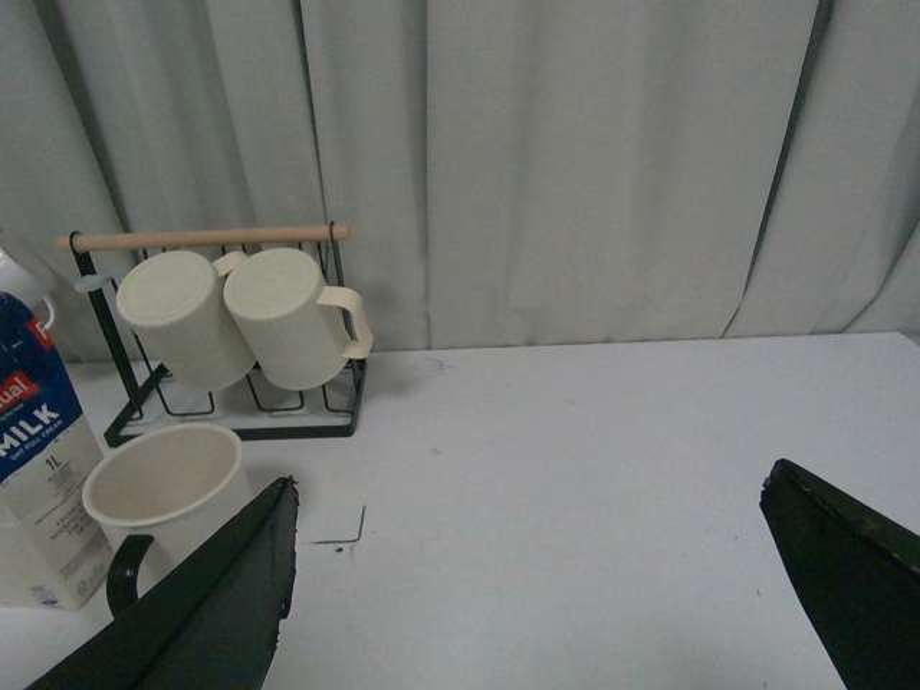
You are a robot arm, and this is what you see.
Prompt: Determine whether the cup seen at (285,309) is wider than 4 centimetres.
Response: yes

Prompt: How far away from the viewer does the small white mug seen at (174,485) sit, in cm?
Response: 41.5 centimetres

Prompt: camera to the cup seen at (285,309) distance pls
[cm]
Response: 42.3 centimetres

